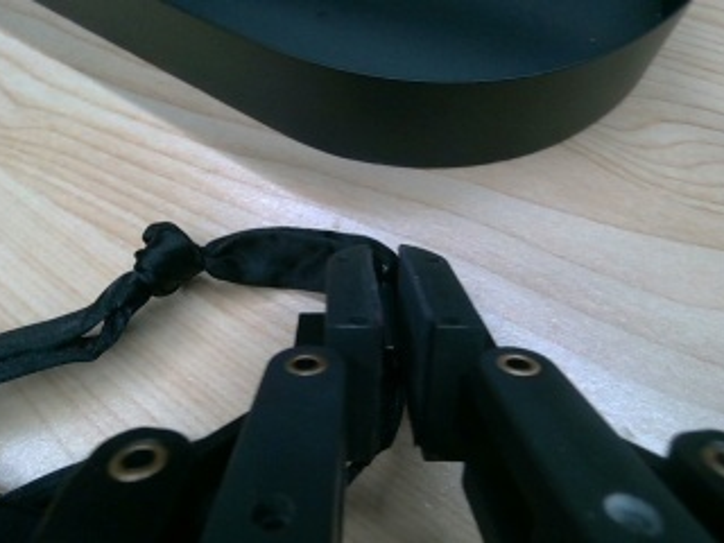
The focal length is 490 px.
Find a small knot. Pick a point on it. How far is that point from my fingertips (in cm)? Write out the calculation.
Where the fingertips would meet: at (381, 299), depth: about 11.2 cm
Small knot: at (166, 259), depth: about 9.5 cm
Ahead = object depth - fingertip depth = 9.5 - 11.2 = -1.7 cm
Right of the fingertips: about -4.3 cm
Down from the fingertips: about -0.9 cm
Total distance = sqrt(ahead^2 + right^2 + down^2) = sqrt((-1.7)^2 + (-4.3)^2 + (-0.9)^2) = 4.7 cm
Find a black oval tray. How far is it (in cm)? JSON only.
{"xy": [397, 107], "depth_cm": 11.0}
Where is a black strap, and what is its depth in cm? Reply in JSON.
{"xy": [254, 250], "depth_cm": 10.0}
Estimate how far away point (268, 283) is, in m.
0.101
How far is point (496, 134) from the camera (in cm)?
11.9
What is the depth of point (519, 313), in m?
0.113
